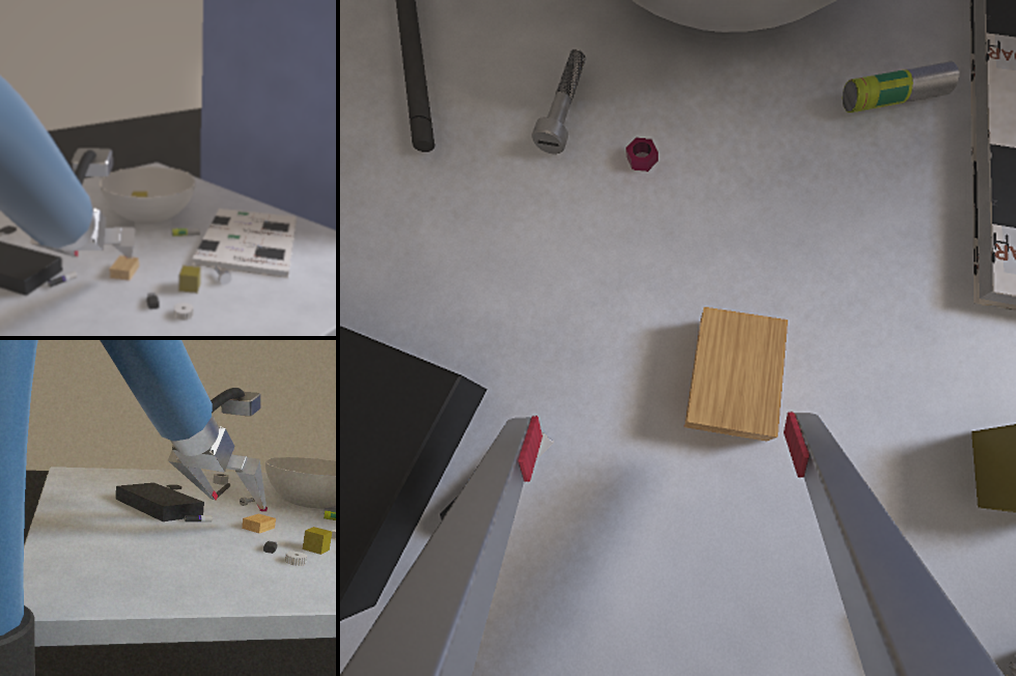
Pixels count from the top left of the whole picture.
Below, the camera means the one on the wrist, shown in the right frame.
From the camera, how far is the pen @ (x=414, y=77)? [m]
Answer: Roughly 0.210 m
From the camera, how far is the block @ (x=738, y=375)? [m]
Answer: Roughly 0.164 m
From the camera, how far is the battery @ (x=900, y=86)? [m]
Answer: Roughly 0.213 m
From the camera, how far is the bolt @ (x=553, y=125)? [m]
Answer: Roughly 0.197 m
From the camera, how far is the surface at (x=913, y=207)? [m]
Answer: Roughly 0.209 m
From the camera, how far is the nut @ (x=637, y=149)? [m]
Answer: Roughly 0.209 m
